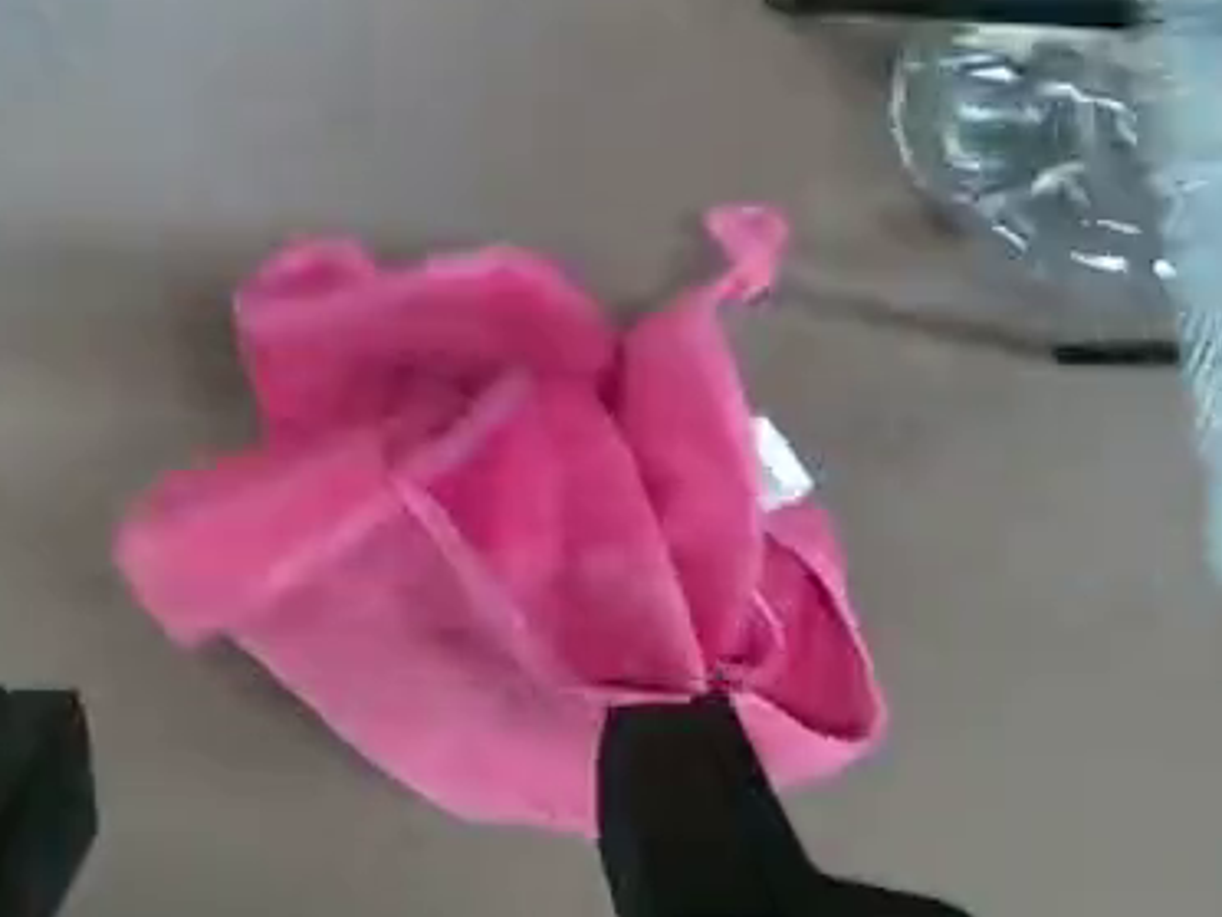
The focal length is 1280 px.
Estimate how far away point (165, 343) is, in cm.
27.6
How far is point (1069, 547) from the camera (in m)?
0.318
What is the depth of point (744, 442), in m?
0.251
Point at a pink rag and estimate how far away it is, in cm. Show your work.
Pixel: (487, 534)
Edge pixels: (144, 597), (756, 474)
Span in the image = sqrt((756 - 144)^2 + (597 - 474)^2) = 624 px
Real span ≈ 12.3 cm
Depth = focal length * real span / span in the image = 1280 * 12.3 / 624 = 25.2 cm
